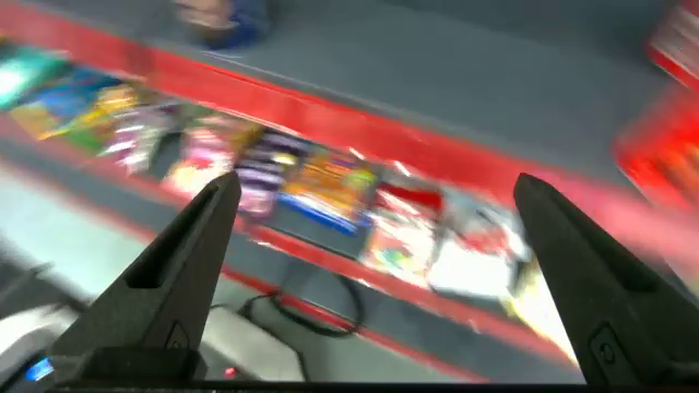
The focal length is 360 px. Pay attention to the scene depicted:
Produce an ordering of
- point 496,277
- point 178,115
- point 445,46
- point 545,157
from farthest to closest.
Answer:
1. point 178,115
2. point 496,277
3. point 445,46
4. point 545,157

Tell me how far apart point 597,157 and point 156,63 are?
38.5 centimetres

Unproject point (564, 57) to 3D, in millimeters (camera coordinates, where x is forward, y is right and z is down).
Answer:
(318, 191, -126)

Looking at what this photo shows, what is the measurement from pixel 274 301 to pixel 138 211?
20.69 inches

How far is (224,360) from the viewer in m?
0.86

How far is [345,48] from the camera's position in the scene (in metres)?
0.33

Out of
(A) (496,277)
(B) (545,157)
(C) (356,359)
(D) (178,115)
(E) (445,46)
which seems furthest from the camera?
(C) (356,359)

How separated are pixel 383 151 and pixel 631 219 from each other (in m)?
0.20

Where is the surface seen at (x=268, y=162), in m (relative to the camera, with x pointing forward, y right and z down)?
(0.749, -0.170, -0.075)

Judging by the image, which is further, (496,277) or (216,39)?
(496,277)

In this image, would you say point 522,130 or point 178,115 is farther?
point 178,115

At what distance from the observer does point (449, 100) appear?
0.29 metres

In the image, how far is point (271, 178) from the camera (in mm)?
731

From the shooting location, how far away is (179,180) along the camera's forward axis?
74.5 centimetres

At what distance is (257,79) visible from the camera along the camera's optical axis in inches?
12.29

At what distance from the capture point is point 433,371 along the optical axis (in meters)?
0.99

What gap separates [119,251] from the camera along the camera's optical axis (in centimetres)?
122.0

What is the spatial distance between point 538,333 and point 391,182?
14.40 inches

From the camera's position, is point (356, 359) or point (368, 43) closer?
point (368, 43)

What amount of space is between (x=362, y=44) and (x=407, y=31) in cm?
4.8

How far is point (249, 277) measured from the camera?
1.06m

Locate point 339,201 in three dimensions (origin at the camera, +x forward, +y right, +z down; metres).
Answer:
(0.686, -0.020, 0.006)

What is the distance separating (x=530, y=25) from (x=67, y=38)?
0.46m
